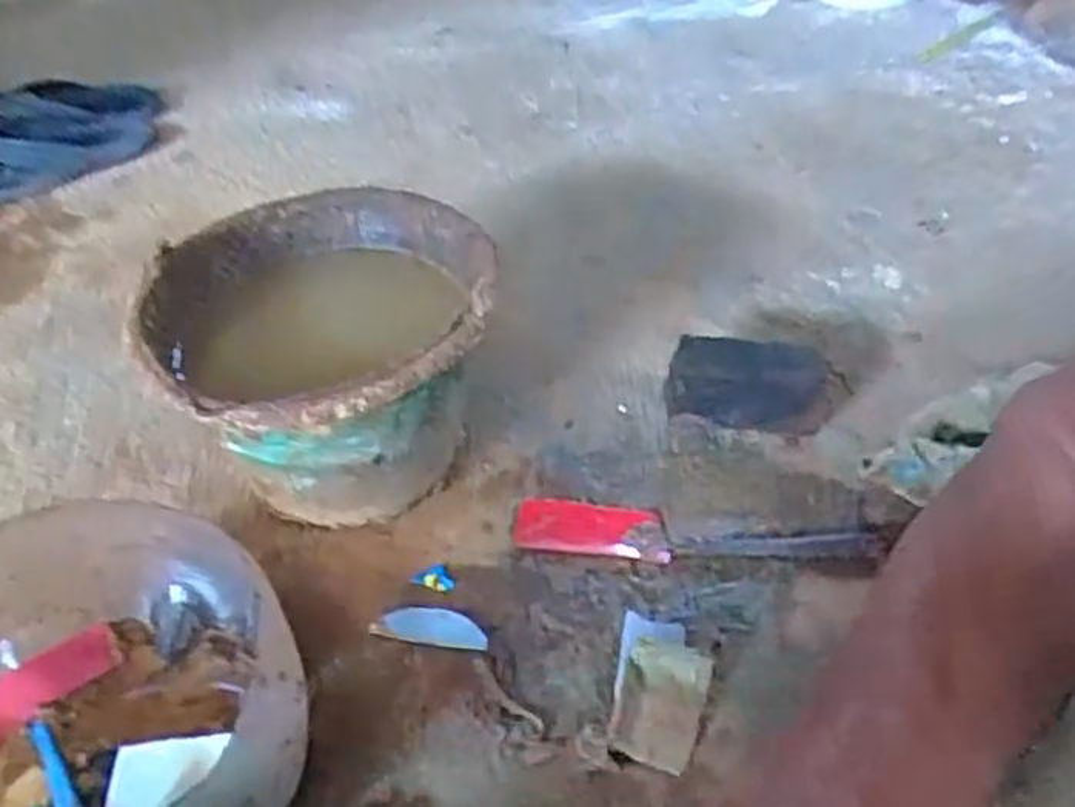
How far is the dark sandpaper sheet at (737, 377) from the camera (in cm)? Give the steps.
Edges: (667, 376), (826, 390)
Actual size ≈ 12.8 cm
Apparent size = √((826 - 667)² + (390 - 376)²) = 160 px
Focal length ≈ 960 px
Depth = focal length × actual size / apparent size = 960 × 12.8 / 160 = 76.8 cm
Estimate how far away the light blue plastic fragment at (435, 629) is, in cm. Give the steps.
Edges: (369, 625), (488, 643)
Actual size ≈ 8.0 cm
Apparent size = √((488 - 369)² + (643 - 625)²) = 120 px
Depth = focal length × actual size / apparent size = 960 × 8.0 / 120 = 64.0 cm
